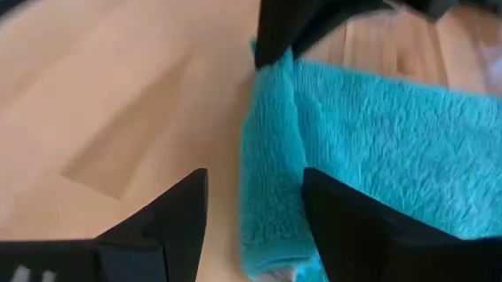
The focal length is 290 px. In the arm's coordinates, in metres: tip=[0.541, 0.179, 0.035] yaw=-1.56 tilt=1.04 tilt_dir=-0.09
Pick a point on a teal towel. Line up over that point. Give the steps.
Teal towel: pixel (409, 140)
Spot straight below the gripper: (250, 194)
Error right in the picture ≈ 0.103 m
Error up in the picture ≈ 0.049 m
Picture right, in the arm's axes = (cos(yaw), sin(yaw)) = (cos(-1.56), sin(-1.56)) = (0.011, -1.000)
Picture up, in the arm's axes = (-sin(yaw), cos(yaw)) = (1.000, 0.011)
Move = error right × picture right + error up × picture up = 0.103 × (0.011, -1.000) + 0.049 × (1.000, 0.011) = (0.050, -0.102) m
Target = tip + move = (0.541, 0.179) + (0.050, -0.102) = (0.591, 0.077) m
Distance to move = √(0.050² + (-0.102)²) = 0.114 m
Already lined up (within 0.02 m)? 0.114 ≥ 0.02, so no
